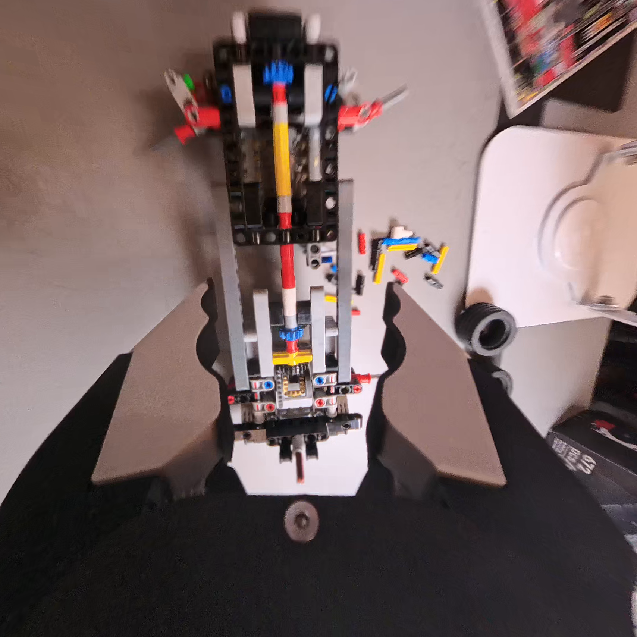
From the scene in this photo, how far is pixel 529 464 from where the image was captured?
65mm

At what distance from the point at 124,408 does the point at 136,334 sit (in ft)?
0.459

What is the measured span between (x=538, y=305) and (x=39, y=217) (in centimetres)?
39.6

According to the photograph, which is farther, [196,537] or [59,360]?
[59,360]

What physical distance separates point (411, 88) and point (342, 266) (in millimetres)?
148

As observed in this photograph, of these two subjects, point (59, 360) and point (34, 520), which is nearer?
point (34, 520)

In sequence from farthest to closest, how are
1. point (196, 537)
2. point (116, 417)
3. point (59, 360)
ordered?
point (59, 360)
point (116, 417)
point (196, 537)

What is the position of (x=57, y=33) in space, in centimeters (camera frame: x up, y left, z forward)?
(14.6, 13.4, 14.3)

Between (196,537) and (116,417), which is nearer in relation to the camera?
(196,537)

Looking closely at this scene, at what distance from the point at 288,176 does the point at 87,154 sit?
11.8cm

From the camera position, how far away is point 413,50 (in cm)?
20.6

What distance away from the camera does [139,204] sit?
0.569 ft

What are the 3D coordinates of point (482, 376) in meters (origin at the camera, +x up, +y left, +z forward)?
(-0.016, -0.044, 0.085)

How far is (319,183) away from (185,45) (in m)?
0.114

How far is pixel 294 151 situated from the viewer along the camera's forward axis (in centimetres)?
15.8

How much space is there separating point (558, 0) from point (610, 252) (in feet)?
0.720

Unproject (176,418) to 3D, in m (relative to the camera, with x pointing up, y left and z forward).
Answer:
(-0.023, 0.034, 0.069)

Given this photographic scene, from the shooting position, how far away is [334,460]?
0.876 ft

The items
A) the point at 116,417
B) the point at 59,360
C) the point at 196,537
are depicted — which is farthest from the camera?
the point at 59,360

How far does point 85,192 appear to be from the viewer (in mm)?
163

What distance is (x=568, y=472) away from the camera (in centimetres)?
6.4

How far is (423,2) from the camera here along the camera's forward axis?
7.87 inches

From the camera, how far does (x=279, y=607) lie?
42mm
